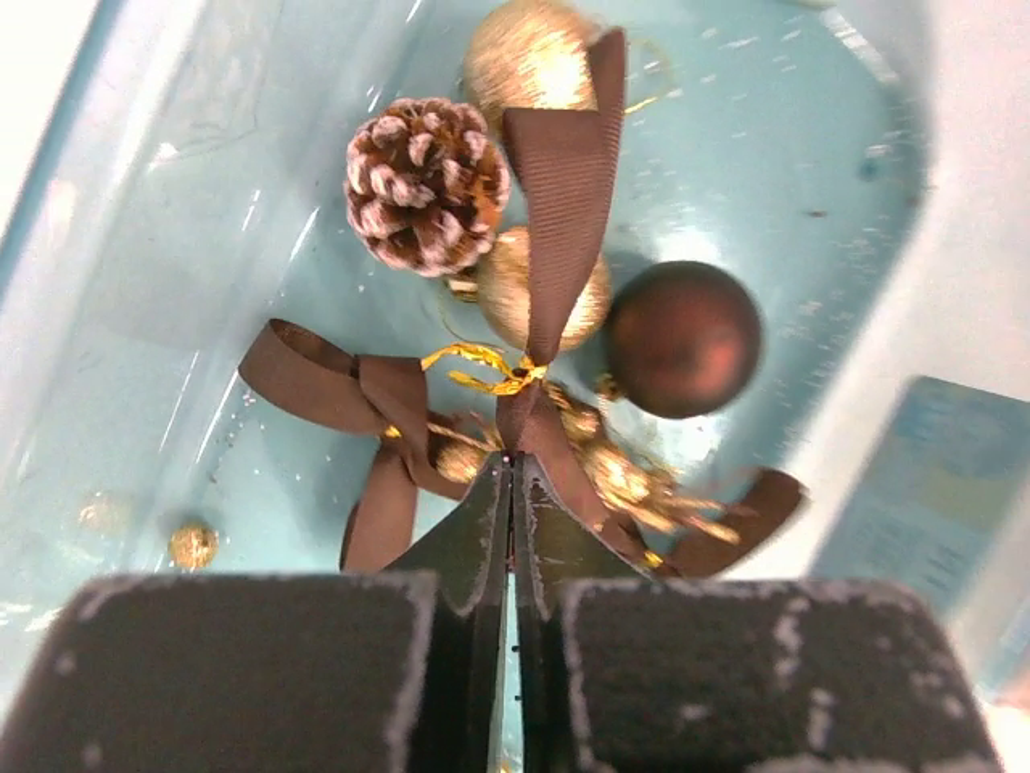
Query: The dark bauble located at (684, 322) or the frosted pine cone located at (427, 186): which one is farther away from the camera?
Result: dark bauble
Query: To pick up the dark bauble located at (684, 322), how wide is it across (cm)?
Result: 4.6
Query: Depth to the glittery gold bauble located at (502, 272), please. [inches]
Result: 6.7
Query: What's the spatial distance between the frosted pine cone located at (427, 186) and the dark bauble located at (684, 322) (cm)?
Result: 7.8
